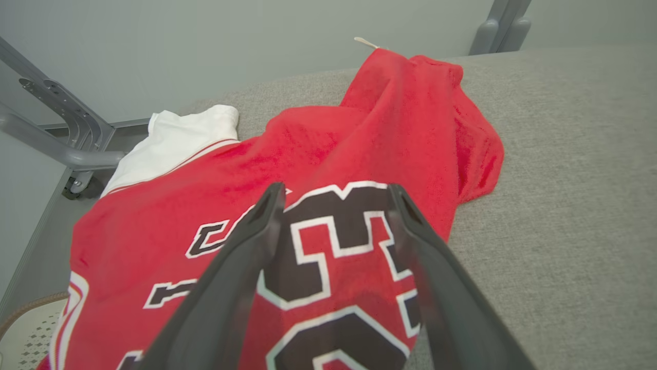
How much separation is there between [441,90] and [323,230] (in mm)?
162

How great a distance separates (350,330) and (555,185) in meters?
0.17

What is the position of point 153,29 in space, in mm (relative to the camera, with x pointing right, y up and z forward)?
(-349, 311, 473)

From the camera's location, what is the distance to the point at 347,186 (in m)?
0.11

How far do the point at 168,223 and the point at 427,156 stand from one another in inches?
6.65

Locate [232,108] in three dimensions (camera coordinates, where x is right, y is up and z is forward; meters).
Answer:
(-0.097, 0.078, 0.249)

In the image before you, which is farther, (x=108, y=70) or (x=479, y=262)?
(x=108, y=70)

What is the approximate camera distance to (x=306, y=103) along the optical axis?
0.797 ft

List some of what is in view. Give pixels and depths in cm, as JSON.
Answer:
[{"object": "garment", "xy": [389, 118], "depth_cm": 14.6}]

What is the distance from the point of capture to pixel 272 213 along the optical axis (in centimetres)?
8.7

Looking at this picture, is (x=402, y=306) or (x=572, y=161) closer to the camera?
(x=402, y=306)

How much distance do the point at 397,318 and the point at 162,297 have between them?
110 millimetres

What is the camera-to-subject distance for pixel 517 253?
0.490ft

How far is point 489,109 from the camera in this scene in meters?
0.21

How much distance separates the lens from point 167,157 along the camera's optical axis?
217mm

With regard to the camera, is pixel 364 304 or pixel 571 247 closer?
pixel 364 304

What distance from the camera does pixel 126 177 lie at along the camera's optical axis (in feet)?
0.68

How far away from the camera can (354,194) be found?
0.348ft
